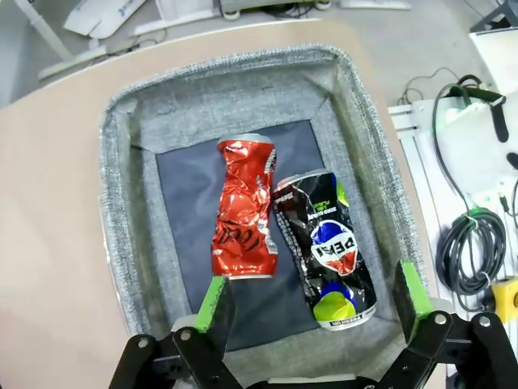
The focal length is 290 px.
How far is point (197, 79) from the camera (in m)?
0.238
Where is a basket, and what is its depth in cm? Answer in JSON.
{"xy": [129, 170], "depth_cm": 23.7}
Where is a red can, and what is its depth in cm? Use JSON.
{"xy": [246, 207], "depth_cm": 23.6}
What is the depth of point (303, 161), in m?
0.286
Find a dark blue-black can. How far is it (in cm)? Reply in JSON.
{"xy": [327, 249], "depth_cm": 22.6}
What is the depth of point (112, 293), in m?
0.264
